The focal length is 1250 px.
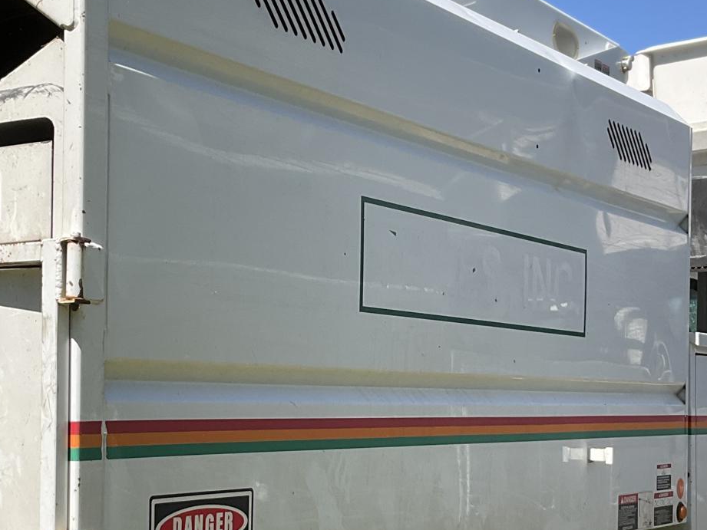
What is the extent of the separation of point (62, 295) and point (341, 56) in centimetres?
117

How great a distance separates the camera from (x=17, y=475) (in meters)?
2.40

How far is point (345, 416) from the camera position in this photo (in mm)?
3137

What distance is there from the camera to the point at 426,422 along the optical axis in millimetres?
3429

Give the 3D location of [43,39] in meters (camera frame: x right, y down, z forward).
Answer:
(-1.00, -0.72, 4.06)

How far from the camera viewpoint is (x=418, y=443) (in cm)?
339

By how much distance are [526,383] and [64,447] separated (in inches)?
75.5

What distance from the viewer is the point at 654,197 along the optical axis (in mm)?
4817

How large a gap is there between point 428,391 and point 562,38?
2.26 meters

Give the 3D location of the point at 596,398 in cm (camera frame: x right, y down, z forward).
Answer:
(83, 46, 432)

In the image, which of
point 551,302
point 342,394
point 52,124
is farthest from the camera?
point 551,302

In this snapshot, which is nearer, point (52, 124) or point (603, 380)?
point (52, 124)

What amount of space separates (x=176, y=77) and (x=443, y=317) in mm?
1167

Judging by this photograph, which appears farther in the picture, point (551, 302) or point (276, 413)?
point (551, 302)

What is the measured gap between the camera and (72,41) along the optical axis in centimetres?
248

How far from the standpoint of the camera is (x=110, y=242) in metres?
2.49

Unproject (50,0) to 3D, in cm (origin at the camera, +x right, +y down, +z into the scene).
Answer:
(-61, -53, 252)

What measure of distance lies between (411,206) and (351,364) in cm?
52

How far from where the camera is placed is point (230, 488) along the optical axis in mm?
2755

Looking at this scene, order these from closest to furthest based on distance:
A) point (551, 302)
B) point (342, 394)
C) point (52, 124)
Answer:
1. point (52, 124)
2. point (342, 394)
3. point (551, 302)

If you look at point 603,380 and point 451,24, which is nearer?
point 451,24

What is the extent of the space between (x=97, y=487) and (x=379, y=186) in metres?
1.26

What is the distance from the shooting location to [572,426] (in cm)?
412
